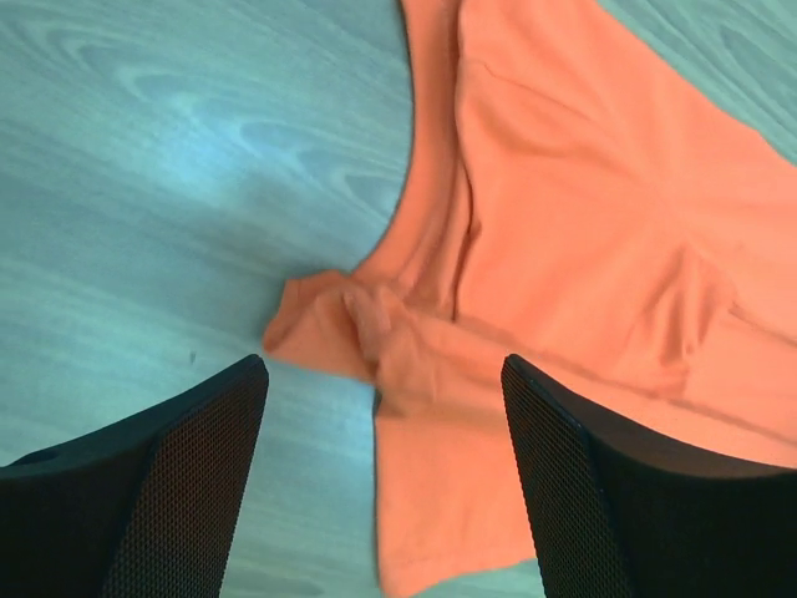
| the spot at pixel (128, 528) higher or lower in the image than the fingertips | lower |
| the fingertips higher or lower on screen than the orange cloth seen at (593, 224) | lower |
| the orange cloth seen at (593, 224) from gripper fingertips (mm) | 180 |
